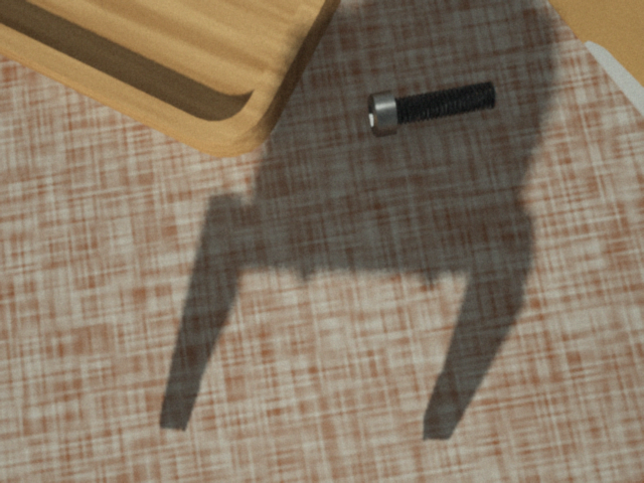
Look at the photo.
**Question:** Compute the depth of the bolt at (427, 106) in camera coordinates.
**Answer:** That's 13 cm.

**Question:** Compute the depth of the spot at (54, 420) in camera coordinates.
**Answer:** That's 13 cm.

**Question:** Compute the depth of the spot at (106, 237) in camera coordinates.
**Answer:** That's 14 cm.

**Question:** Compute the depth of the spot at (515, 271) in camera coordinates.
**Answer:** That's 13 cm.

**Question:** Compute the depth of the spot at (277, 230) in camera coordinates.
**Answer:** That's 14 cm.

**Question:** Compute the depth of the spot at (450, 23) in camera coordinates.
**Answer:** That's 14 cm.

